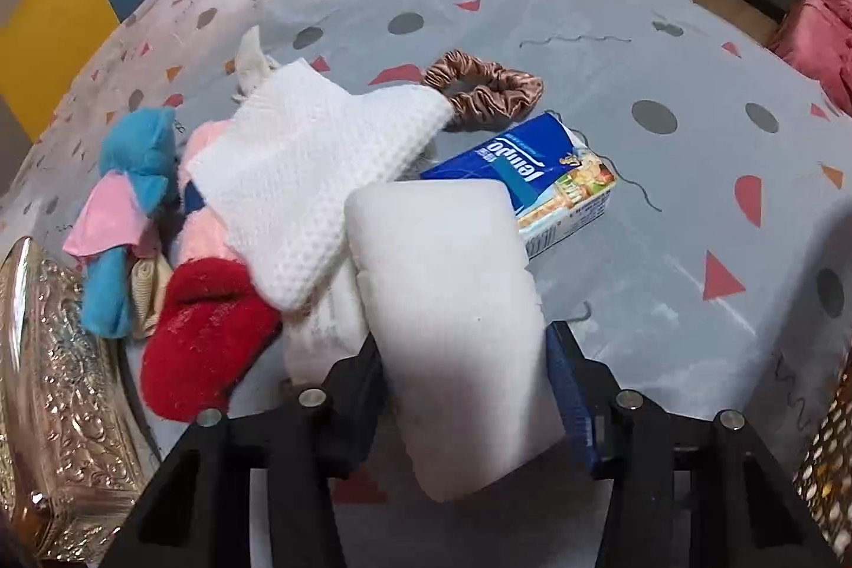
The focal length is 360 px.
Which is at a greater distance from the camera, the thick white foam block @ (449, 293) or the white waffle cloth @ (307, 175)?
white waffle cloth
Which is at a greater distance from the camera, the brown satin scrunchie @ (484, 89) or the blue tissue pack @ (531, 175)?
brown satin scrunchie
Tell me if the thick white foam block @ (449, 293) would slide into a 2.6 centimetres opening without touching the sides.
No
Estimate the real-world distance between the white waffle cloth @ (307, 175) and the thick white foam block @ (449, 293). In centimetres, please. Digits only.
7.6
